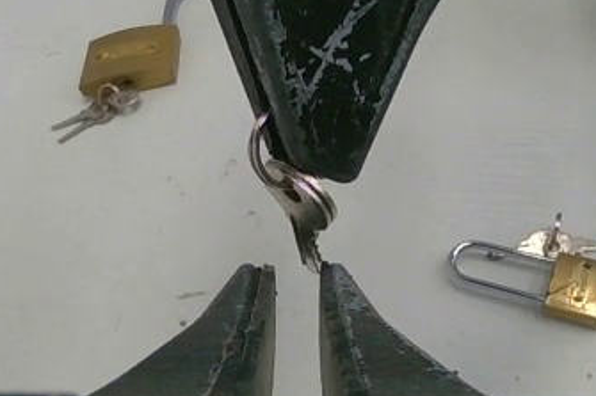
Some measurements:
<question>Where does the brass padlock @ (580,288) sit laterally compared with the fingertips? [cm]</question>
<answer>right 12.5 centimeters</answer>
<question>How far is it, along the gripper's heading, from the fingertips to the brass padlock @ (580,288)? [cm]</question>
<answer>8.4 centimeters</answer>
